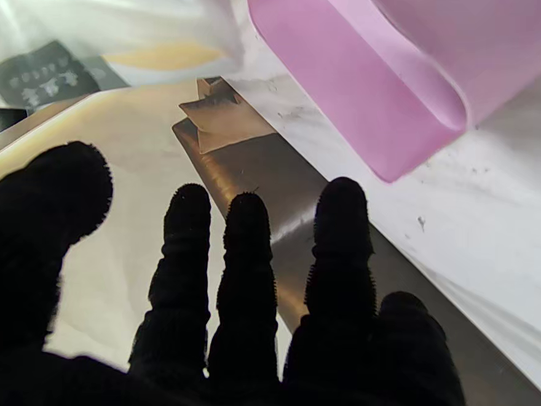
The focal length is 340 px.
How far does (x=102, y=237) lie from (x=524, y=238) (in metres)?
0.578

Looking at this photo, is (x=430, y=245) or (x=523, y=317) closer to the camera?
(x=523, y=317)

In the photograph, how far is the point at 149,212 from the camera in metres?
0.595

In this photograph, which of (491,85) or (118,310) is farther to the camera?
(118,310)

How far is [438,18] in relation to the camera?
13.0cm

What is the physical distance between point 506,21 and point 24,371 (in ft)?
0.579

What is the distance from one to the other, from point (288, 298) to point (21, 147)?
30.98 inches

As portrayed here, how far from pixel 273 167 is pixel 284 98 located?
16.1cm

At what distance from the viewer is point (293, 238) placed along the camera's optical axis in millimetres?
513

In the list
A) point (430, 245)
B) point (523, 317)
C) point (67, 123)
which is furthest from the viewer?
point (67, 123)

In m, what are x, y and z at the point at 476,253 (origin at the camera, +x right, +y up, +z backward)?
(0.176, -0.044, -0.310)

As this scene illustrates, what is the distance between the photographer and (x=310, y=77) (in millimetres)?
250

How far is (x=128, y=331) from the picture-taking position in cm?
47.1

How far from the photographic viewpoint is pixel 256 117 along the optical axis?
0.706 metres

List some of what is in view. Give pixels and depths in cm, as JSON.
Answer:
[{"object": "pink tissue box", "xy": [399, 69], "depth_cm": 24.1}]

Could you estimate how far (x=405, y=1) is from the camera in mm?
131

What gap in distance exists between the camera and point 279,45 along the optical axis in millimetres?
255

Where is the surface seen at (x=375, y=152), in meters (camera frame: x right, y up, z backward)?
(0.068, 0.033, -0.231)
